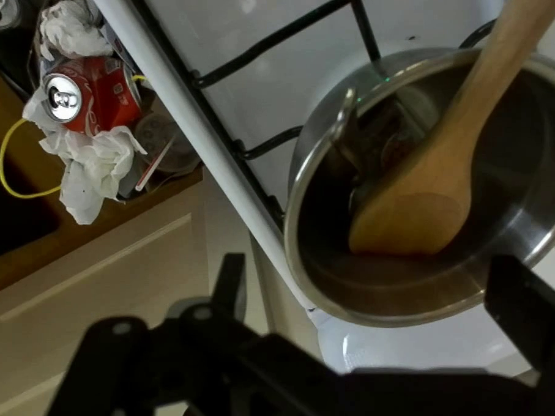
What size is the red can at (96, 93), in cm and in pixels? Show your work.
Real span ≈ 10.2 cm
Edges: (46, 109), (133, 82)
Span in pixels = √((133 - 46)² + (109 - 82)²) = 91 px
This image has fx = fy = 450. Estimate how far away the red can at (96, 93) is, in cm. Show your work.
Distance = focal length × real span / span in pixels = 450 × 10.2 / 91 = 50.4 cm
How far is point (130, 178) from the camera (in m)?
0.555
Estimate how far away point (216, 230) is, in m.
0.967
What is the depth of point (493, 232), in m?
0.291
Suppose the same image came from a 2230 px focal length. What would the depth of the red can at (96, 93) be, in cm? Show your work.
Distance = focal length × real span / span in pixels = 2230 × 10.2 / 91 = 250.0 cm
